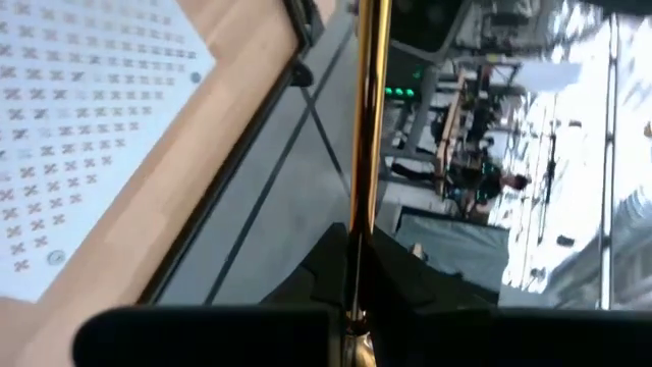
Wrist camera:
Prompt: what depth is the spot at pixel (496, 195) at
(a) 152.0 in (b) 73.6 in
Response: (a) 152.0 in

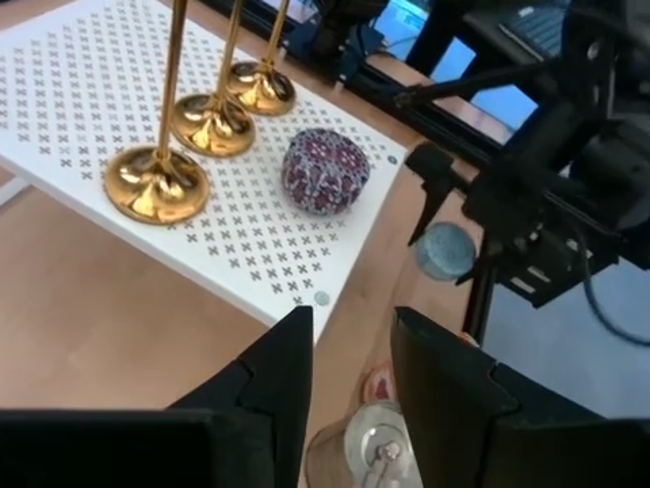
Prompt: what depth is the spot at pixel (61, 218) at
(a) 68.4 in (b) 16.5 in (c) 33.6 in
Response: (b) 16.5 in

